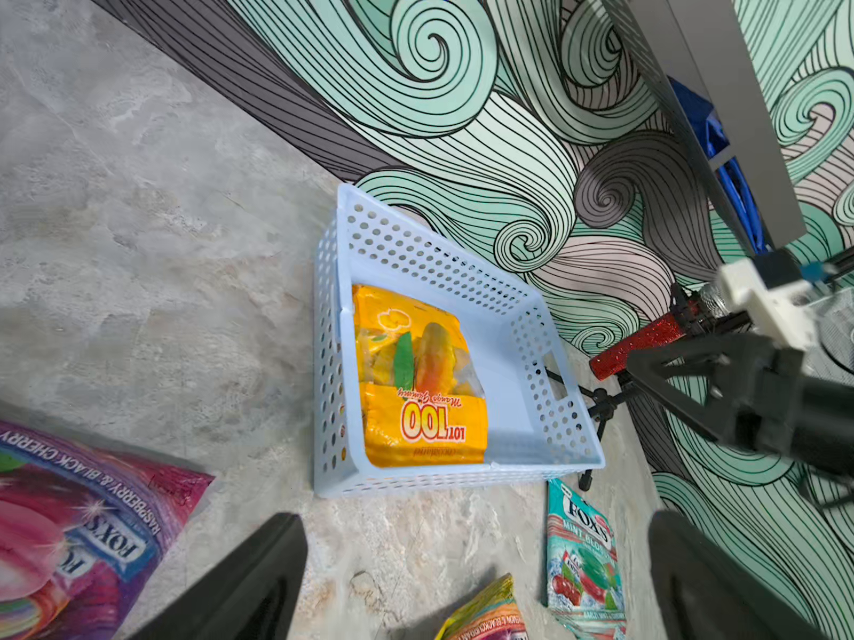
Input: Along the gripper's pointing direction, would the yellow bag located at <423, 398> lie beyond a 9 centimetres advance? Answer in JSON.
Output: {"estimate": true}
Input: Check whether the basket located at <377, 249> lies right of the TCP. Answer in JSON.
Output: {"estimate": false}
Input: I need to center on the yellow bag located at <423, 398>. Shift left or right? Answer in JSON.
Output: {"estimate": "left"}
